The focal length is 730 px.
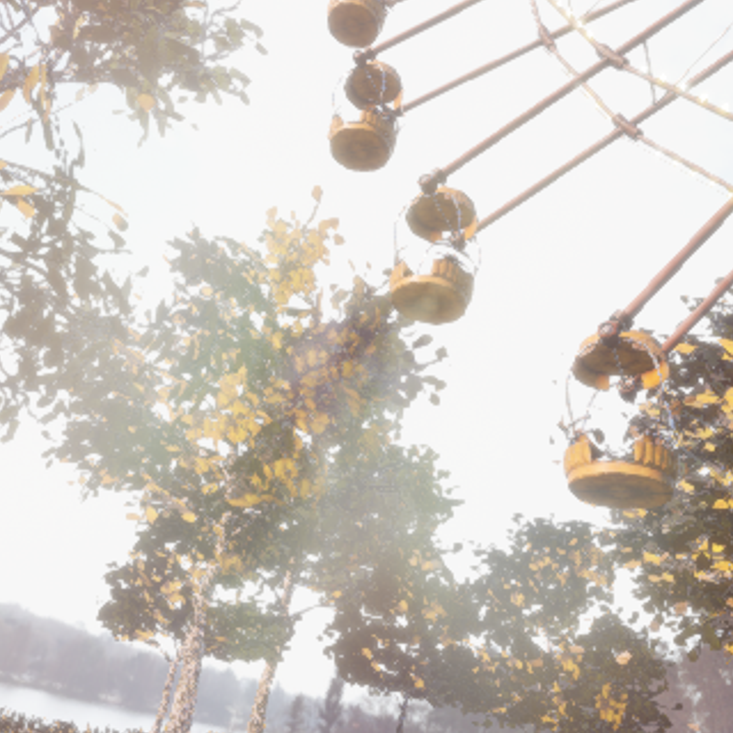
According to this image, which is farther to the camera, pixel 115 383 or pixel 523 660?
pixel 115 383

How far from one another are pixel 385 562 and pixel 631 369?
32.0 m

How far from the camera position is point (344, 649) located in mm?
38826

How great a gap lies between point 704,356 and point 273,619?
1198 inches

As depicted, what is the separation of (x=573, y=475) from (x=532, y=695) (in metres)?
17.2

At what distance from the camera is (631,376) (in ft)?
44.5

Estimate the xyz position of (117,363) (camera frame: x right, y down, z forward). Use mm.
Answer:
(-14300, -342, 42230)

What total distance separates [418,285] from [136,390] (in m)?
13.1

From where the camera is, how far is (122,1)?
25884mm

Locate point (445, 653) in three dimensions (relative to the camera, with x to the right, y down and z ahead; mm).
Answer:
(2945, 10619, 27866)

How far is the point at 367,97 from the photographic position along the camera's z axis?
20.1 m

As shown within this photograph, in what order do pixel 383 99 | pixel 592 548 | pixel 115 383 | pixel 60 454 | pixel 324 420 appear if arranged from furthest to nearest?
pixel 60 454, pixel 115 383, pixel 324 420, pixel 592 548, pixel 383 99

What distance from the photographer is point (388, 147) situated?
60.0 ft

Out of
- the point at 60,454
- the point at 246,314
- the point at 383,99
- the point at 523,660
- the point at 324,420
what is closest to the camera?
the point at 383,99

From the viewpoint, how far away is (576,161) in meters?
16.6

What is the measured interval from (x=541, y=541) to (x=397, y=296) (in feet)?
56.8

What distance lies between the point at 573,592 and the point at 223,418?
817 inches

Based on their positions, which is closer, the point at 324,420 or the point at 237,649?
the point at 324,420

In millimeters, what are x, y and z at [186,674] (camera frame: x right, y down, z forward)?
(-9372, 15903, 39008)

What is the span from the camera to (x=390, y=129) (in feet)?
59.9

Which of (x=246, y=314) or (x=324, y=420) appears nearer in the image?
(x=246, y=314)

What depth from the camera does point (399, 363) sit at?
50436mm

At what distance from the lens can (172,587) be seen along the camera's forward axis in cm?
4127
